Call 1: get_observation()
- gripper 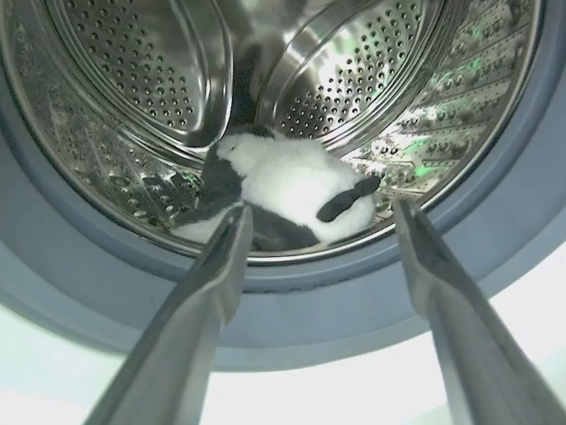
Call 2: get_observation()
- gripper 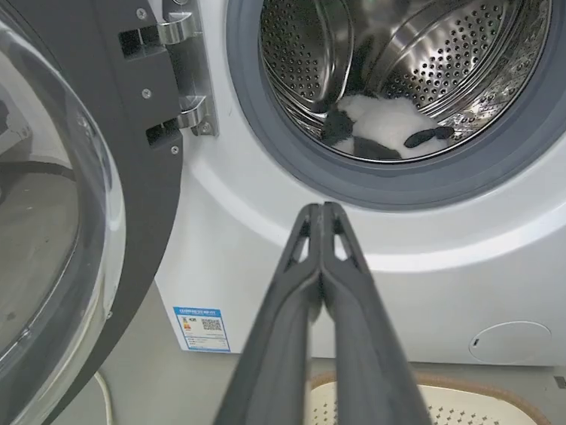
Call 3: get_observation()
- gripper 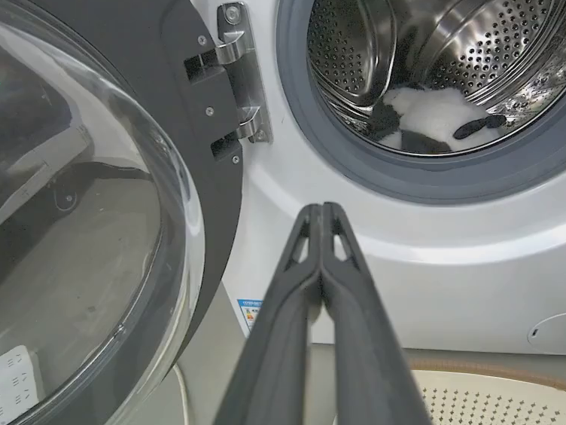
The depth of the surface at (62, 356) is 34 centimetres.
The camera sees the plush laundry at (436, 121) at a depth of 54 centimetres.
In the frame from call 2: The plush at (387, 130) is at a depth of 55 centimetres.
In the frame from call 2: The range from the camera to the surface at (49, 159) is 25 centimetres.
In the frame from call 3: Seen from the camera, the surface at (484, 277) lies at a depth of 45 centimetres.
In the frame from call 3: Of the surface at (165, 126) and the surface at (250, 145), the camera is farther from the surface at (250, 145).
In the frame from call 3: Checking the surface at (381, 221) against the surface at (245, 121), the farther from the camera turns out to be the surface at (381, 221).
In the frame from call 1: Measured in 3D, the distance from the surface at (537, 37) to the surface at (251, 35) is 38 centimetres.
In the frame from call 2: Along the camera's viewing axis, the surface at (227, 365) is 62 centimetres out.
